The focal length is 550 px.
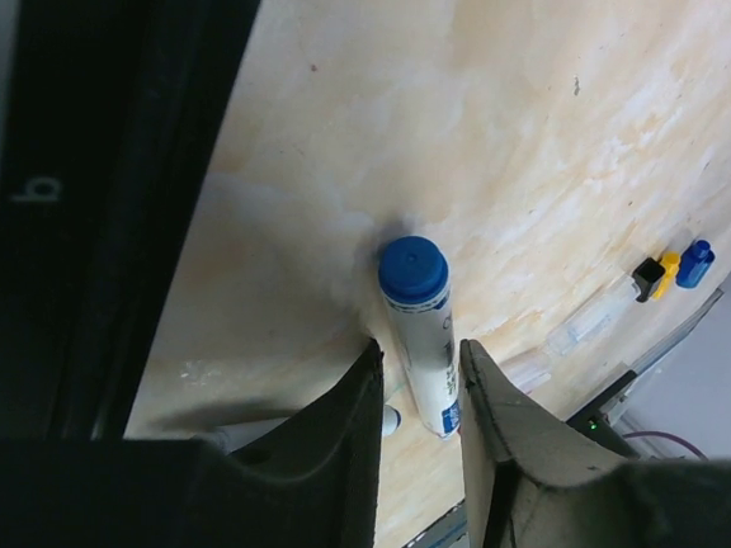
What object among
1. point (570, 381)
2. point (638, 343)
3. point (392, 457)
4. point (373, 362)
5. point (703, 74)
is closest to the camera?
point (373, 362)

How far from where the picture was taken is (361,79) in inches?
3.36

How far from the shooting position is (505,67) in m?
0.10

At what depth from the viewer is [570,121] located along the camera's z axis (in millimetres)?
133

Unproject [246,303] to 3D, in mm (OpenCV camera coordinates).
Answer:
(-22, 6, 105)

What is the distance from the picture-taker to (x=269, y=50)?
7.3 centimetres

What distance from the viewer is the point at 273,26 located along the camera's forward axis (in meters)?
0.07

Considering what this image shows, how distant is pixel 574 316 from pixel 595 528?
0.23 meters

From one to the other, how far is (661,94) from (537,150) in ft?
0.19

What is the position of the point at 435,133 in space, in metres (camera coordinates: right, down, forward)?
(0.014, -0.027, 0.105)

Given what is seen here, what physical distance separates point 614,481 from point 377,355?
3.86 inches

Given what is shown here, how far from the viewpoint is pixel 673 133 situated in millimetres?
184

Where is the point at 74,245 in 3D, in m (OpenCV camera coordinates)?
(-0.026, -0.002, 0.051)

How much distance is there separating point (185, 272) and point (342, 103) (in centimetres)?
3.6

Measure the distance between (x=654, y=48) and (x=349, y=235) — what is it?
9.6 centimetres

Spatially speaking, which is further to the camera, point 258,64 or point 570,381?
point 570,381

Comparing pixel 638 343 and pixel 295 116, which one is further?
pixel 638 343

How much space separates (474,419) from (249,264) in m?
0.05

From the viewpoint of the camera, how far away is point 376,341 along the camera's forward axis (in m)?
0.14

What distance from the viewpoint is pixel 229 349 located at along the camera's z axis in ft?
0.36

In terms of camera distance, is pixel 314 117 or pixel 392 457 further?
pixel 392 457

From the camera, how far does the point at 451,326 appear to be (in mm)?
132

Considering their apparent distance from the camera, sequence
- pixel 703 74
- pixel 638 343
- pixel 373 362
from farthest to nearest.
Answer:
pixel 638 343 → pixel 703 74 → pixel 373 362
